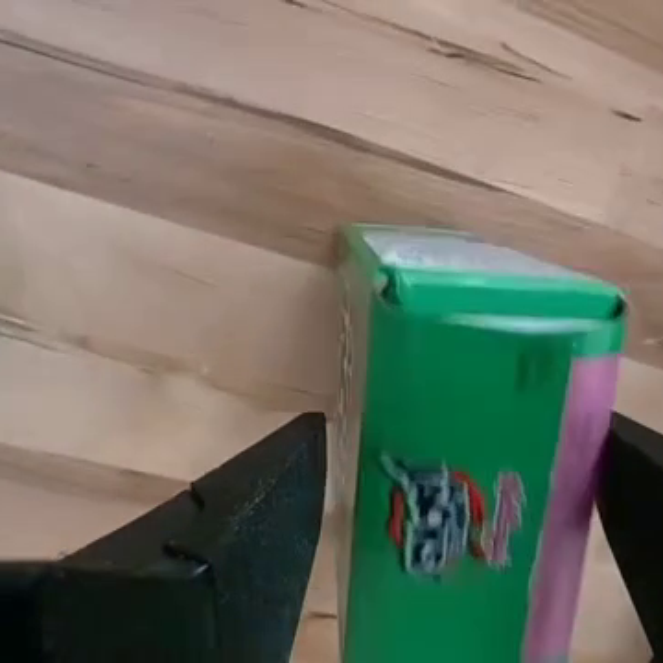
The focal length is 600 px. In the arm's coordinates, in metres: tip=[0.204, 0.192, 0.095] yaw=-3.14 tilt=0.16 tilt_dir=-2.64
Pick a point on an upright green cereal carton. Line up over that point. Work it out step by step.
Upright green cereal carton: pixel (479, 463)
Where the gripper would land: (465, 434)
Error right in the image ≈ -0.003 m
Error up in the image ≈ 0.005 m (measured in the arm's xy plane; from this camera angle, the point appears below the landing spot)
Image right, in the arm's axes = (cos(yaw), sin(yaw)) = (cos(-3.14), sin(-3.14)) = (-1.000, -0.002)
Image up, in the arm's axes = (-sin(yaw), cos(yaw)) = (0.002, -1.000)
Move = error right × image right + error up × image up = -0.003 × (-1.000, -0.002) + 0.005 × (0.002, -1.000) = (0.003, -0.005) m
New position = tip + move = (0.204, 0.192) + (0.003, -0.005) = (0.207, 0.187) m
Length of the move = √(0.003² + (-0.005)²) = 0.006 m
Already lined up (within 0.02 m)? 0.006 < 0.02, so yes
